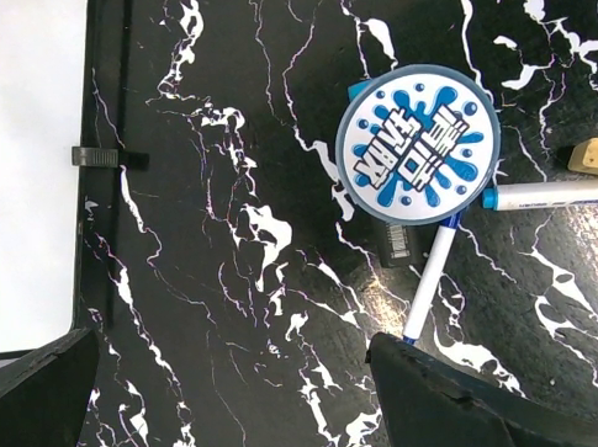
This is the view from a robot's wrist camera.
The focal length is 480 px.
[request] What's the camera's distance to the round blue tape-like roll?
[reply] The round blue tape-like roll sits 19.4cm from the camera.
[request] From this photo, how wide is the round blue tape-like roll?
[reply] A gripper closing on the round blue tape-like roll needs an opening of about 6.3cm.
